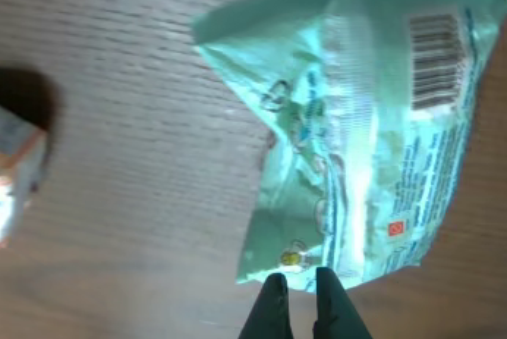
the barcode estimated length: 0.022m
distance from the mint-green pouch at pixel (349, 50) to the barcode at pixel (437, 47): 0.021m
